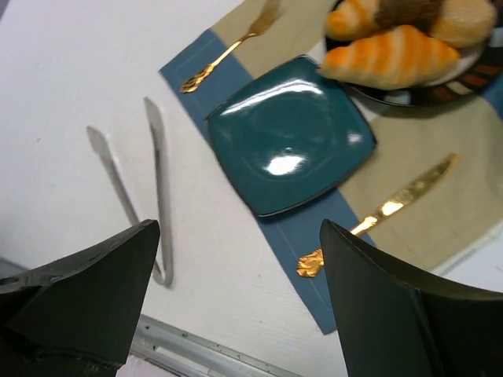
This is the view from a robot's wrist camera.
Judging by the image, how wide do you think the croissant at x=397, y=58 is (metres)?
0.065 m
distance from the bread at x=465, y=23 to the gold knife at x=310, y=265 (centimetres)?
They're about 32.6 cm apart.
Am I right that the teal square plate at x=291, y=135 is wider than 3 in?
yes
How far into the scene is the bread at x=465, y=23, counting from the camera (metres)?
0.342 m from the camera.
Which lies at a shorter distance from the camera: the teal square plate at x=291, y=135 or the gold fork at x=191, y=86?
The nearer one is the teal square plate.
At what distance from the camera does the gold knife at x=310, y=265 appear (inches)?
I'd say 14.4 in.
